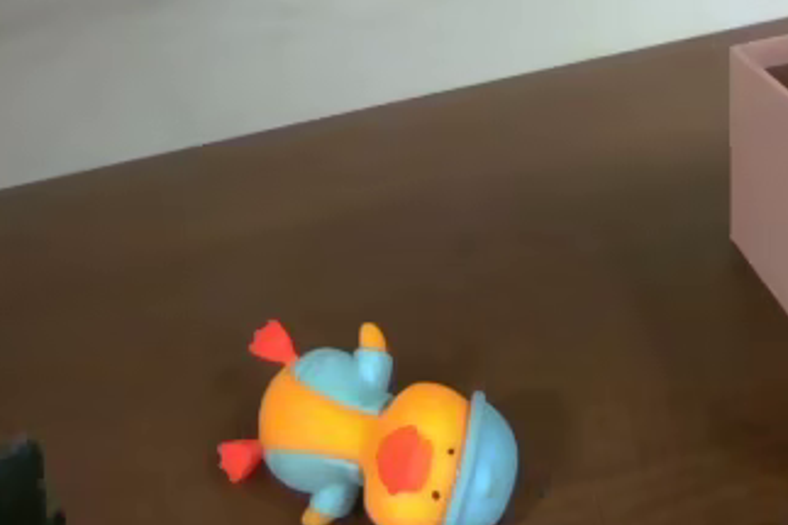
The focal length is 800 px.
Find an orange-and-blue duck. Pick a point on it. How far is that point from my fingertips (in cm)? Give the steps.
Where the fingertips would meet: at (433, 478), depth ≈ 9.5 cm
Orange-and-blue duck: at (413, 450), depth ≈ 26.9 cm
Forward = object depth − fingertip depth = 26.9 − 9.5 = 17.4 cm
Right of the fingertips ≈ -0.8 cm
Down from the fingertips ≈ 5.2 cm
Total distance = √(forward² + right² + down²) = √(17.4² + (-0.8)² + 5.2²) = 18.2 cm
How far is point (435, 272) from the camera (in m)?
0.42
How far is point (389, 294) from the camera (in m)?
0.41
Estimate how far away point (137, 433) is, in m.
0.36
